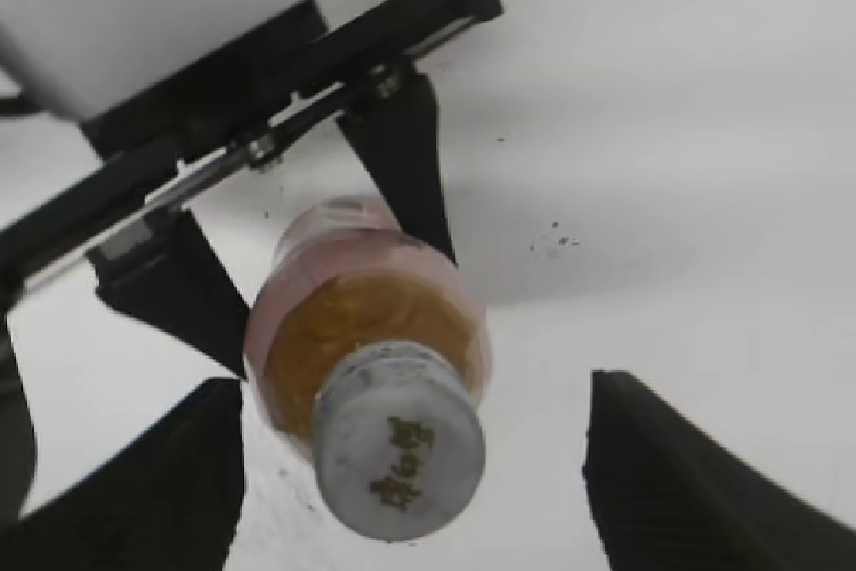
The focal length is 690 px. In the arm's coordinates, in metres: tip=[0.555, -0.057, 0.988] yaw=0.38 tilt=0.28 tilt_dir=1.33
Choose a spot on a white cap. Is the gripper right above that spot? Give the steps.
White cap: pixel (399, 451)
Spot straight below the gripper: (422, 427)
Offset right in the image: about -0.004 m
Offset up in the image: about -0.004 m
Image right, in the arm's axes = (cos(yaw), sin(yaw)) = (cos(0.38), sin(0.38)) = (0.929, 0.371)
Image up, in the arm's axes = (-sin(yaw), cos(yaw)) = (-0.371, 0.929)
Move = offset right * image right + offset up * image up = -0.004 * (0.929, 0.371) + (-0.004) * (-0.371, 0.929) = (-0.002, -0.005) m
Goal = tip + move = (0.555, -0.057) + (-0.002, -0.005) = (0.553, -0.062) m
Distance to move = sqrt((-0.002)^2 + (-0.005)^2) = 0.005 m
Lined up (within 0.02 m)? 0.005 < 0.02, so yes
